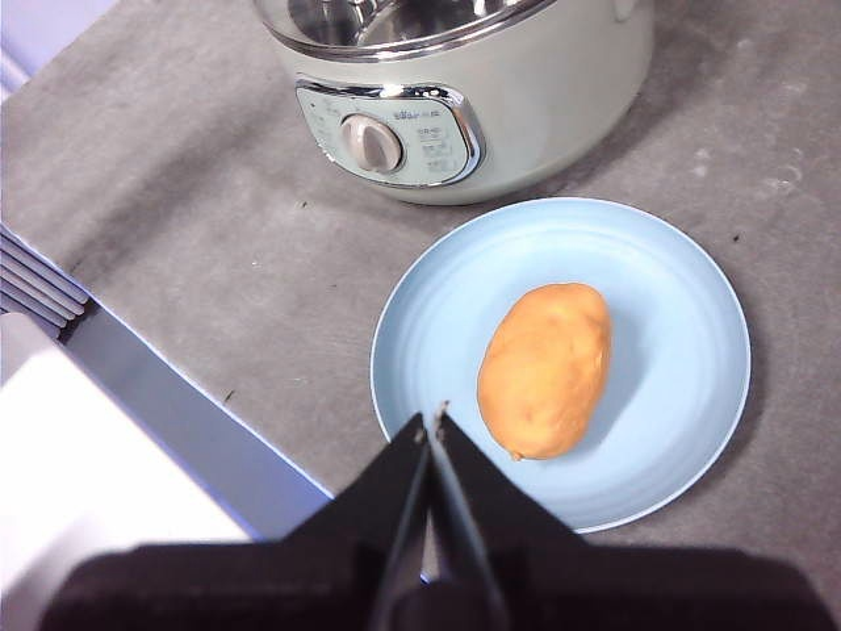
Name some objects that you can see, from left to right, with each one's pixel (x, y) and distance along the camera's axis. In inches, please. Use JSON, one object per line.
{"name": "white electric cooker", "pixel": [422, 101], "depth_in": 12.6}
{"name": "light blue plate", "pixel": [676, 396], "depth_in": 12.1}

